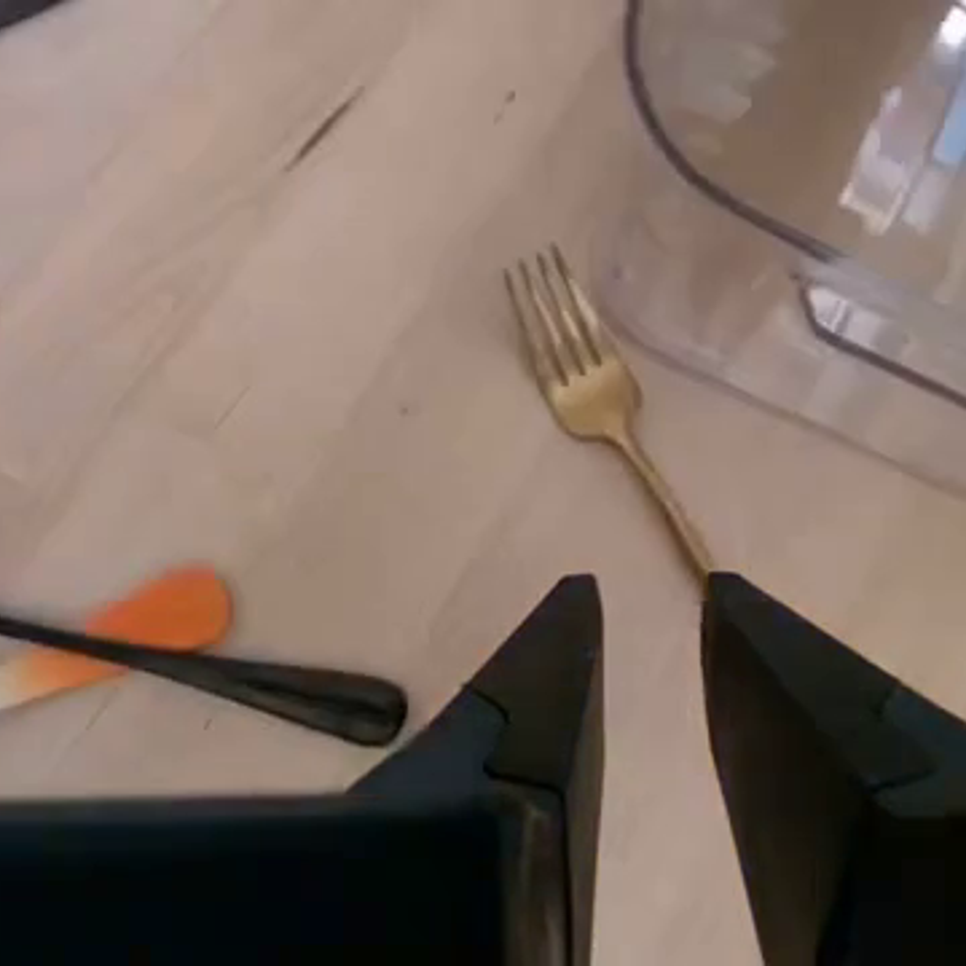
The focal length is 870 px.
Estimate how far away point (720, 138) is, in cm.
25.2
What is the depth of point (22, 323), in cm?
22.3
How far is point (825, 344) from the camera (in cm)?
24.9
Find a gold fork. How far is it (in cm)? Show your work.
Pixel: (586, 377)
Endpoints: (579, 437), (641, 404)
Span in the image = sqrt((641 - 579)^2 + (437 - 404)^2) = 70 px
Physical span ≈ 2.0 cm
Depth = focal length * physical span / span in the image = 870 * 2.0 / 70 = 24.9 cm
